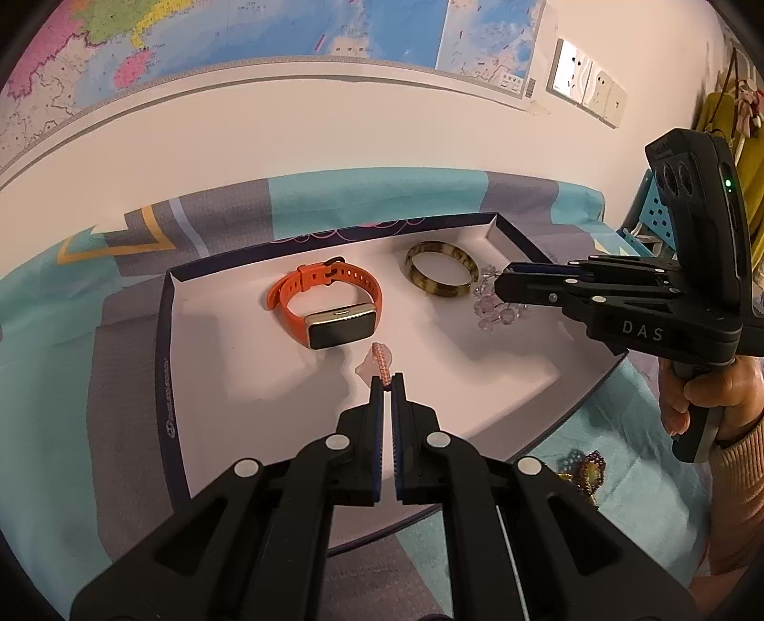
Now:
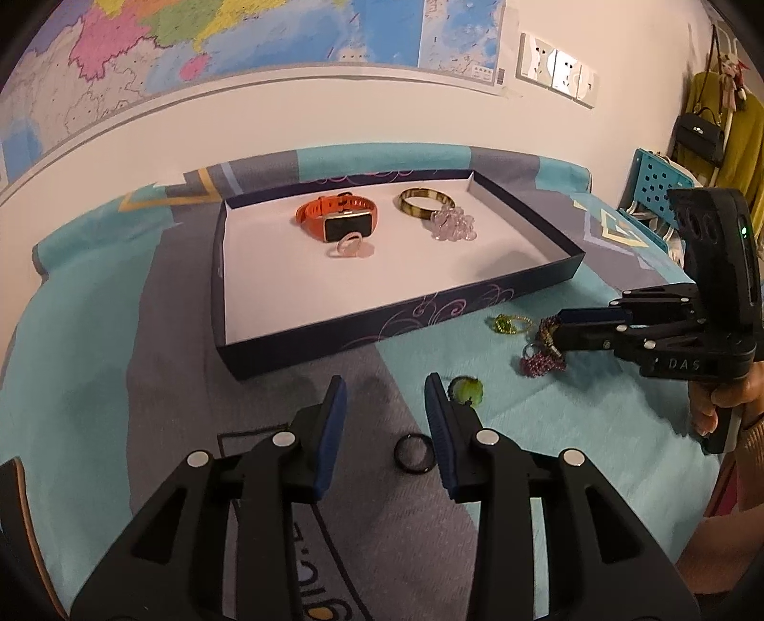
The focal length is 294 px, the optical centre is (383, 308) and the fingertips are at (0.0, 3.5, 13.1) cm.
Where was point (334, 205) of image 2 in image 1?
[320, 277]
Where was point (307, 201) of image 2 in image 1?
[282, 273]
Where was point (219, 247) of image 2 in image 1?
[165, 368]
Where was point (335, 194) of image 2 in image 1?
[321, 261]
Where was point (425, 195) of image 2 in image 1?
[438, 250]
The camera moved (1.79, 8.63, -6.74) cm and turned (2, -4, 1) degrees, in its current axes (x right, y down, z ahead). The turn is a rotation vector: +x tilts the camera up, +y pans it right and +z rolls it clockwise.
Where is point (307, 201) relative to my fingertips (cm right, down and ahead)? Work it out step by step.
Same point in image 1: (282, 273)
Lens distortion: too large to triangulate
Depth: about 27.7 cm
Right of the camera: about -7.7 cm
Down from the camera: about -10.8 cm
From the fingertips = (right, down, depth) - fingertips = (-7.7, -10.8, 27.7) - (0.0, 3.5, 13.1) = (-7.7, -14.3, 14.6) cm
If I closed now, would that point be between the fingertips? no
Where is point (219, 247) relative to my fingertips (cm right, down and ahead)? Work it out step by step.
Same point in image 1: (165, 368)
Lens distortion: too large to triangulate
Depth: about 19.5 cm
Right of the camera: about -12.5 cm
Down from the camera: about -4.6 cm
From the fingertips = (right, down, depth) - fingertips = (-12.5, -4.6, 19.5) - (0.0, 3.5, 13.1) = (-12.5, -8.1, 6.4) cm
If I closed now, would that point be between the fingertips? no
